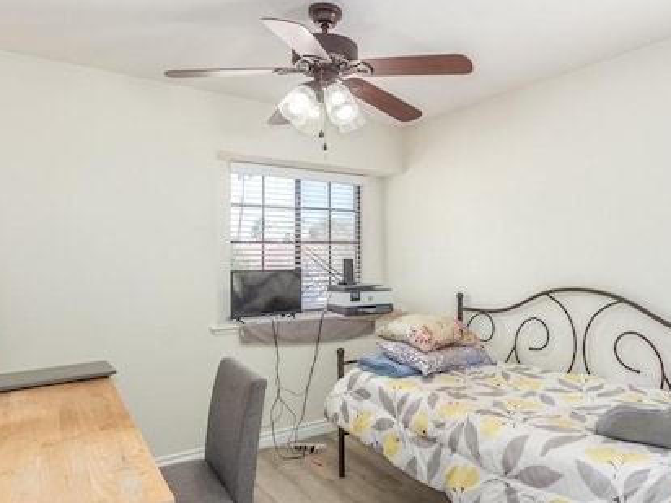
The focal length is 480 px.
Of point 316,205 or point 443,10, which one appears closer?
point 443,10

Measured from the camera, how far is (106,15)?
2218 millimetres

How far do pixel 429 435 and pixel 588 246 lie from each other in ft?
4.55

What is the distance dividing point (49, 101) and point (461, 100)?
2466 millimetres

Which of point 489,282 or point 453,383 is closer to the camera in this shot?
point 453,383

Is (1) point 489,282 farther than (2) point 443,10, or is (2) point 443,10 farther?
(1) point 489,282

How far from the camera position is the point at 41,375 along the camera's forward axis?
200cm

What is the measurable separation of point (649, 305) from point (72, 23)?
3080 millimetres

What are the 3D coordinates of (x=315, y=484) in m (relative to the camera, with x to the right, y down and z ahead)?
(-0.11, 1.36, 2.81)

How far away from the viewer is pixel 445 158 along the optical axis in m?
3.53

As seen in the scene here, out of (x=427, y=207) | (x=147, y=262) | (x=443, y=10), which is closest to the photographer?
(x=443, y=10)

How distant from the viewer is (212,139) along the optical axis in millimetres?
3211

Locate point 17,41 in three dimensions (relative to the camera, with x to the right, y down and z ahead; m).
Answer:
(-1.55, -1.03, 2.51)

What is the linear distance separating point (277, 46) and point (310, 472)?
2.46 metres

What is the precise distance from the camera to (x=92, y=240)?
2853mm

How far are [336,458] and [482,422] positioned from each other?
1.49 metres

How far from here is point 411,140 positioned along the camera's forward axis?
12.7ft

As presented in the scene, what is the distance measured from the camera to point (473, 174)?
330cm

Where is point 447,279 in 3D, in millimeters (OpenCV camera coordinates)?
(848, 208, 3515)

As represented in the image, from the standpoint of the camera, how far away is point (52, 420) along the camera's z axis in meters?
1.49

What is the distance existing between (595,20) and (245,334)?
2.70m

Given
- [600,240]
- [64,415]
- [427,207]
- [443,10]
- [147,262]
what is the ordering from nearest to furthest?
1. [64,415]
2. [443,10]
3. [600,240]
4. [147,262]
5. [427,207]

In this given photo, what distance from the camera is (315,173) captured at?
3770mm
